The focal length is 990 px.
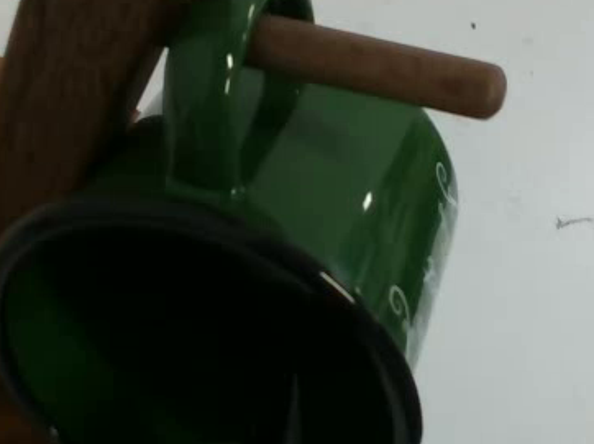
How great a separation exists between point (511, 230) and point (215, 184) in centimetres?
24.0

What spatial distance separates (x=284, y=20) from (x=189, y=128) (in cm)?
2.6

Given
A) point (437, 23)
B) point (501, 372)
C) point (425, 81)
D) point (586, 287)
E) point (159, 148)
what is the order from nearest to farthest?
point (425, 81) < point (159, 148) < point (501, 372) < point (586, 287) < point (437, 23)

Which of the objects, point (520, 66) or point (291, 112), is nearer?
point (291, 112)

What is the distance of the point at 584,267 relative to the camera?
1.335ft

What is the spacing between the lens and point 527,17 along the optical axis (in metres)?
0.470

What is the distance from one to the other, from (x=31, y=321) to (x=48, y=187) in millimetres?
32

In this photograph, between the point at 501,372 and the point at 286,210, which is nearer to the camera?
the point at 286,210

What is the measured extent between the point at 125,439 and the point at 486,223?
0.207 m

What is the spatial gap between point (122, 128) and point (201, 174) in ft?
0.131

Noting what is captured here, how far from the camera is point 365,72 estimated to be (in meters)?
0.174

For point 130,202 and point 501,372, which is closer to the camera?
point 130,202

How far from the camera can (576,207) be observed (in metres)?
0.422

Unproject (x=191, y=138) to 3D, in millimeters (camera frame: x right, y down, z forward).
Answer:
(-19, -15, 177)

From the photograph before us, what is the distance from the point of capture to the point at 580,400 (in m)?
0.370

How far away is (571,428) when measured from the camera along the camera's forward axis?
1.187 feet

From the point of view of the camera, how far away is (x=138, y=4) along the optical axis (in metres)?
0.182

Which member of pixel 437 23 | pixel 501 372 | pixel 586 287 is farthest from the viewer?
pixel 437 23

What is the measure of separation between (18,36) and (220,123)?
47mm

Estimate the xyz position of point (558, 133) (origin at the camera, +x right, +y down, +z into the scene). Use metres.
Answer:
(0.117, -0.040, 0.440)

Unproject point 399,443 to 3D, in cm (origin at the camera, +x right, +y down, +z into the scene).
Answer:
(2.0, 4.2, 18.8)

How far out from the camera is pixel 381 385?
0.596 ft

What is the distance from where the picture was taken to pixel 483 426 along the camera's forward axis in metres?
0.344
